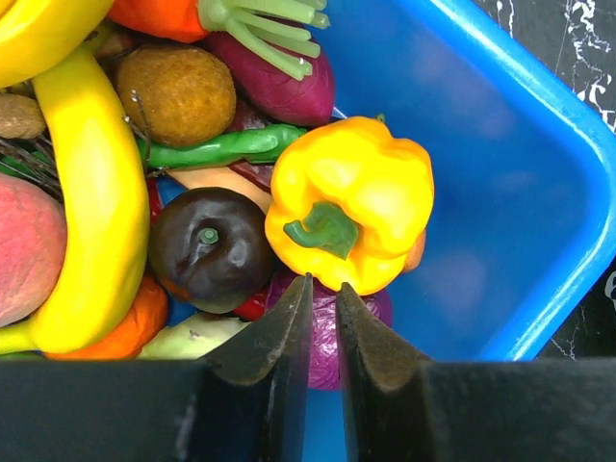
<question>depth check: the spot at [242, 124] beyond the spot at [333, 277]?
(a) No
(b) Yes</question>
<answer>(b) Yes</answer>
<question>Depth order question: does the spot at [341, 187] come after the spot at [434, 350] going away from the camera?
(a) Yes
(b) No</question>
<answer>(b) No</answer>
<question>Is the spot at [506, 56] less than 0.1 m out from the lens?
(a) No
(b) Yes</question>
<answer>(a) No</answer>
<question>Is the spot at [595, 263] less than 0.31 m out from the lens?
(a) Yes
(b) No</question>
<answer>(a) Yes</answer>
